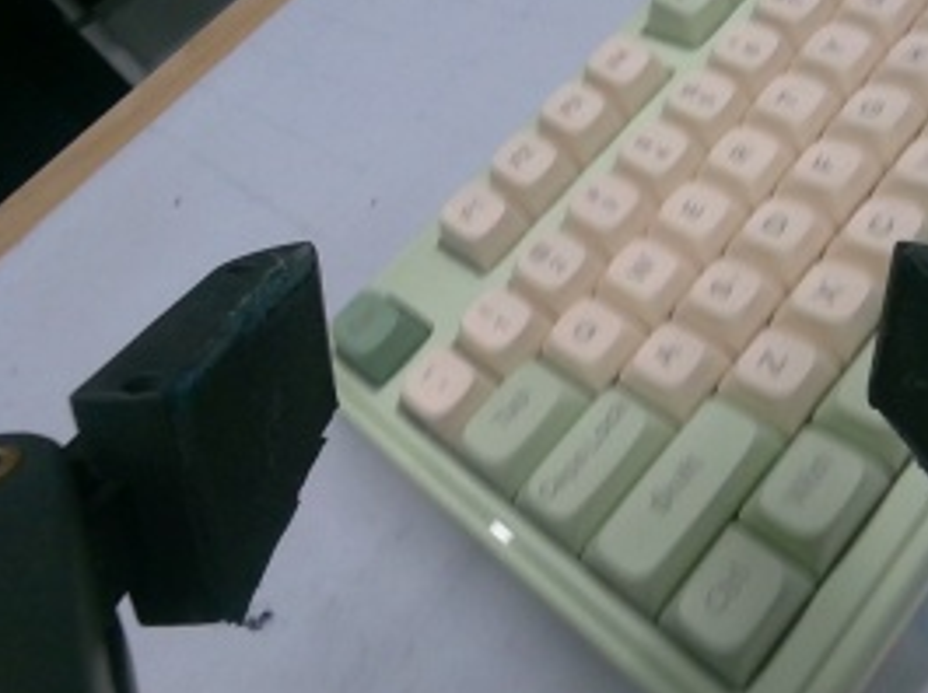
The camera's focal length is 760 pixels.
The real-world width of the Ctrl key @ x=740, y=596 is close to 1.7 cm.
